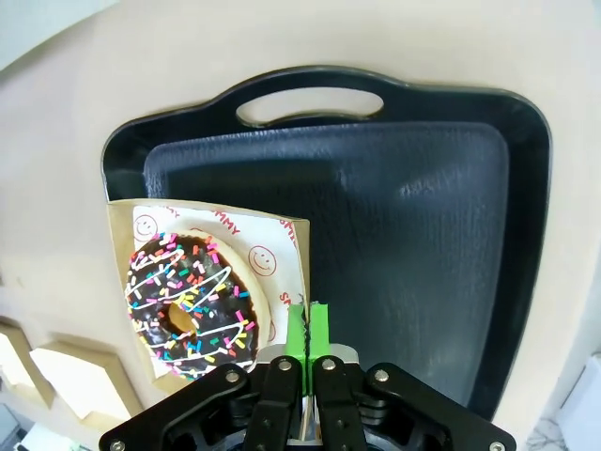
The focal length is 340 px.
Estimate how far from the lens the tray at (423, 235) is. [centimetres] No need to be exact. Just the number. 21
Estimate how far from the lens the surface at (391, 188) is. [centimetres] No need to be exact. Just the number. 20
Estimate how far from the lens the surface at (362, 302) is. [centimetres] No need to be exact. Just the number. 23
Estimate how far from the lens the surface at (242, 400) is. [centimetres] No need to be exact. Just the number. 9
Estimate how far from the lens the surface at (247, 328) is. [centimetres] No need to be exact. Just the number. 16
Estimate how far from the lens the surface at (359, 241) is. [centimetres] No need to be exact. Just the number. 22
